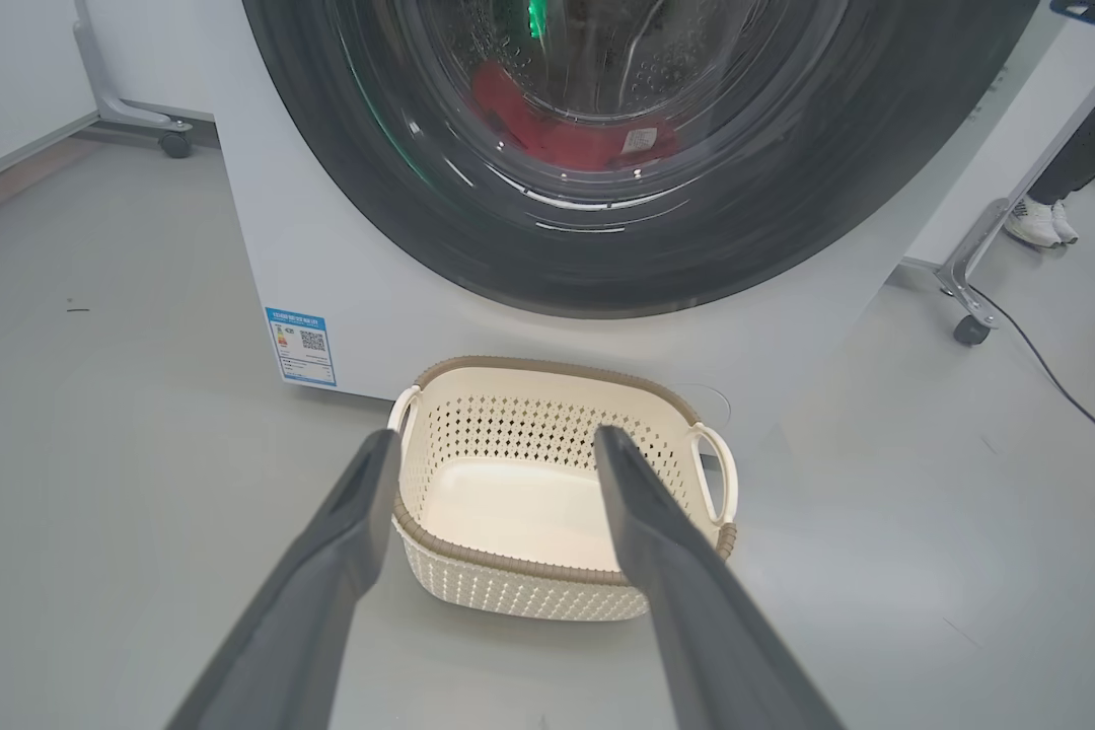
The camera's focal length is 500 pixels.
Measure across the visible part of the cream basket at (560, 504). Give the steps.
True size ≈ 19.8 cm
Edge pixels: (553, 619), (570, 365)
Size in the image = sqrt((570 - 553)^2 + (619 - 365)^2) = 255 px
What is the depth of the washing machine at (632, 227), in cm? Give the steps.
True size ≈ 47.9 cm
Edge pixels: (241, 227), (921, 227)
Size in the image = 921 - 241 = 680 px
Distance = focal length * true size / size in the image = 500 * 47.9 / 680 = 35.2 cm
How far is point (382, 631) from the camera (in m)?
0.376
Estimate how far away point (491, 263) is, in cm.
34.3
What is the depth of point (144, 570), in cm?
37.7
